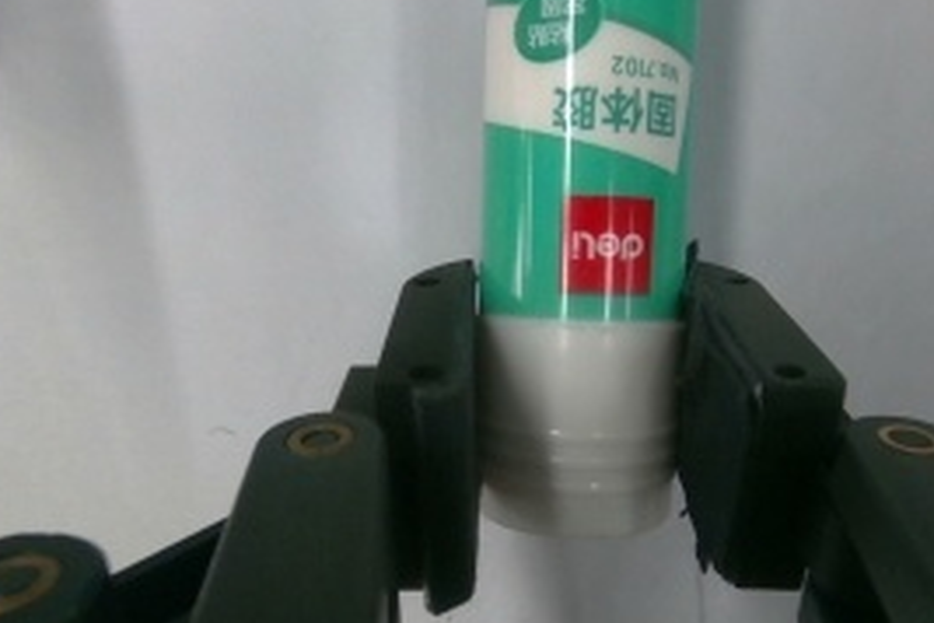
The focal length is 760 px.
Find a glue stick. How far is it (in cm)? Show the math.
Position in the image: (585, 187)
Edge pixels: (481, 253), (684, 259)
Size in pixels = √((684 − 481)² + (259 − 253)²) = 203 px
Actual size ≈ 2.6 cm
Distance from the camera = focal length × actual size ÷ size in pixels = 760 × 2.6 ÷ 203 = 9.7 cm
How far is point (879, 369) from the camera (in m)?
0.114
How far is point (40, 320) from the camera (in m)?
0.131
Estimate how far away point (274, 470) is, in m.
0.070
